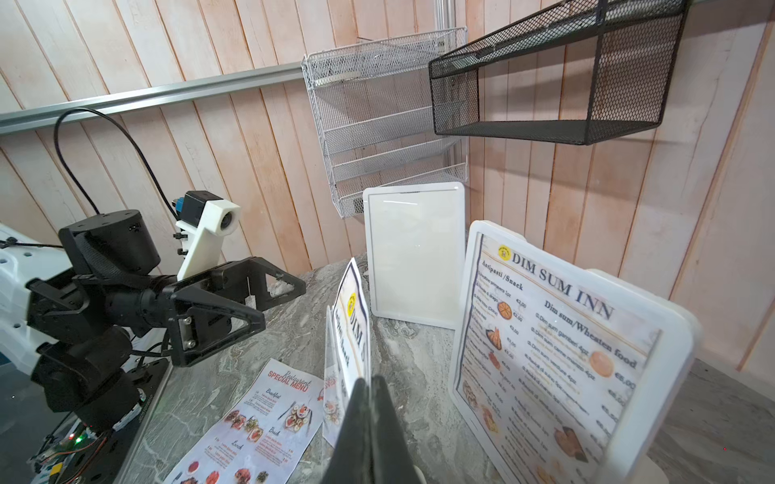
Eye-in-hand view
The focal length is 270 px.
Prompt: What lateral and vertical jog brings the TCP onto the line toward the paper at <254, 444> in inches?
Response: 6 inches left; 11 inches down

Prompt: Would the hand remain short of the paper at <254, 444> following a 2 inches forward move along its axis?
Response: Yes

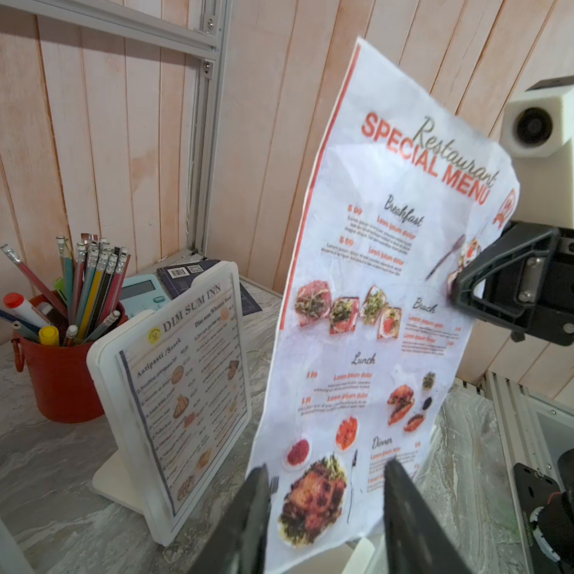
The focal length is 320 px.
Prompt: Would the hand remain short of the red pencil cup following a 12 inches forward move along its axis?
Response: No

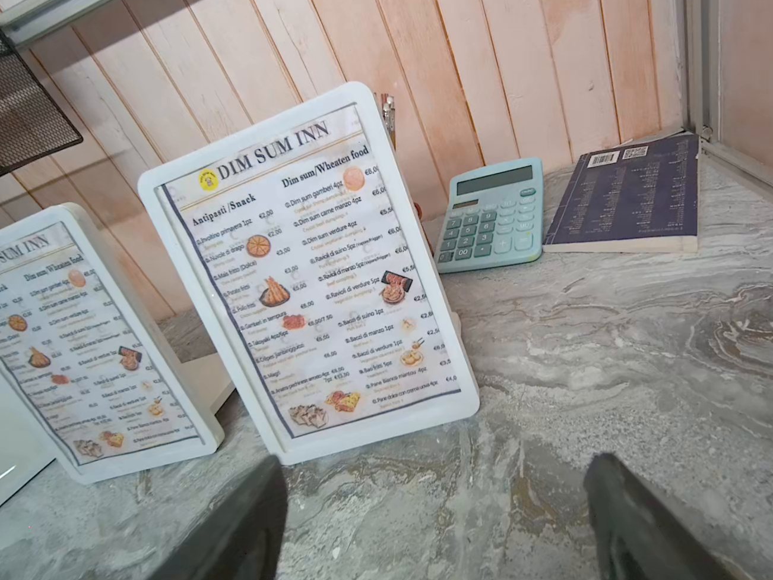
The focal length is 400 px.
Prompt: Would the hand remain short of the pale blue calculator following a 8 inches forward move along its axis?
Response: Yes

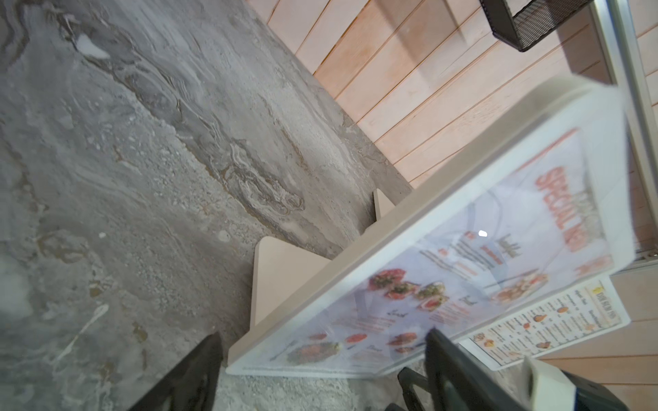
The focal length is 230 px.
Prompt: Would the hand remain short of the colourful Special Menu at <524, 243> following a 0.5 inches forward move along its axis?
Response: Yes

